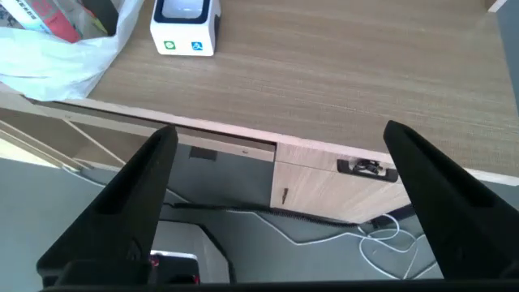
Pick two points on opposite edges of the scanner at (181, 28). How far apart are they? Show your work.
Actual size: about 11.2 cm
Edges: (150, 28), (218, 28)
Size in pixels = 218 - 150 = 68 px
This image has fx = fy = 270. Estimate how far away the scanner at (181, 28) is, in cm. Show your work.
Depth = focal length * actual size / size in pixels = 270 * 11.2 / 68 = 44.5 cm
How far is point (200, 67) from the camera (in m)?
0.454
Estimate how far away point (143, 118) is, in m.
0.531
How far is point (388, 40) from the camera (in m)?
0.481
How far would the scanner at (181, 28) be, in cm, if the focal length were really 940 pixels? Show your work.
Depth = focal length * actual size / size in pixels = 940 * 11.2 / 68 = 154.8 cm
